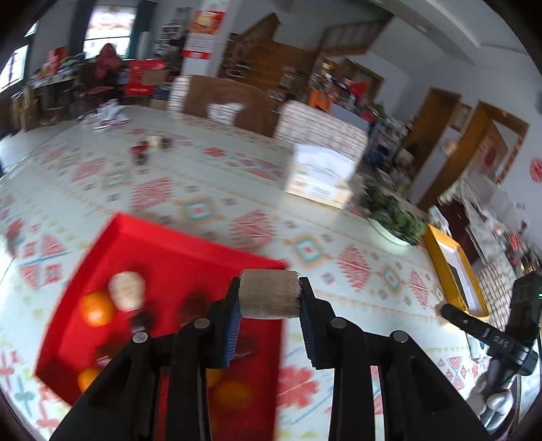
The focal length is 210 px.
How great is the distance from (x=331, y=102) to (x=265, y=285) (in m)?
2.916

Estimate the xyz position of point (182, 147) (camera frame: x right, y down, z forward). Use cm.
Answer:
(-21.3, -19.5, 44.4)

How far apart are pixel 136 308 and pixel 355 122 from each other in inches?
119.49

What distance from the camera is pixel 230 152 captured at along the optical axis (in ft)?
1.602

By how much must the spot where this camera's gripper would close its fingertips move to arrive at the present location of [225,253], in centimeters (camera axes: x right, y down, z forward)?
(-5.3, -0.4, 11.5)

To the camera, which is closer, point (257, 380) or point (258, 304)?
point (258, 304)

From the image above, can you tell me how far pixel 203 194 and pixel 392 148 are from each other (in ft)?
13.545

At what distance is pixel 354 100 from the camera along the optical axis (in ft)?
8.213

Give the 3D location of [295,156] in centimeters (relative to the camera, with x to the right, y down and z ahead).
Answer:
(5.0, -14.5, 40.4)

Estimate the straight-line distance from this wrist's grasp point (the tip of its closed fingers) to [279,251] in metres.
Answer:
0.180

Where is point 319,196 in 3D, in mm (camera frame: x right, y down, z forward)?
(104, -67, 425)

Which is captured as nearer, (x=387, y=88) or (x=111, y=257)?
(x=111, y=257)

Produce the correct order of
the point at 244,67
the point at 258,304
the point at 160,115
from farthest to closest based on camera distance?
1. the point at 244,67
2. the point at 160,115
3. the point at 258,304

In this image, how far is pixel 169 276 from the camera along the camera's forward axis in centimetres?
22.2

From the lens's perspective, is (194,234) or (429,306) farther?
(429,306)

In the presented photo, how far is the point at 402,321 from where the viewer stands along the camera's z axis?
0.281 m

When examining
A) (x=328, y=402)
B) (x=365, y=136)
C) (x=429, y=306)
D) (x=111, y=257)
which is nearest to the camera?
(x=328, y=402)

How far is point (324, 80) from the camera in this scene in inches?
85.38

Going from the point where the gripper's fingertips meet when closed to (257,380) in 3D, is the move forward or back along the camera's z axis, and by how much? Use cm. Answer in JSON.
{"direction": "forward", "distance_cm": 4.1}

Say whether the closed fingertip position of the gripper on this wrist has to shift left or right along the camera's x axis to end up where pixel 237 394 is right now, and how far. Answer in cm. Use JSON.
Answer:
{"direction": "left", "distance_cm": 2.8}

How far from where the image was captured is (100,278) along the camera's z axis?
181 mm

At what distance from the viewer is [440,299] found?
35.4cm

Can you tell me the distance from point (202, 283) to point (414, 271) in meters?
0.444

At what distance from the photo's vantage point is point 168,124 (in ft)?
1.723

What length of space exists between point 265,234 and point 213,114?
27.74 inches

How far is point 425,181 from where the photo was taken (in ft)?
7.866

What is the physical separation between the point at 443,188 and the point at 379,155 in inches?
65.65
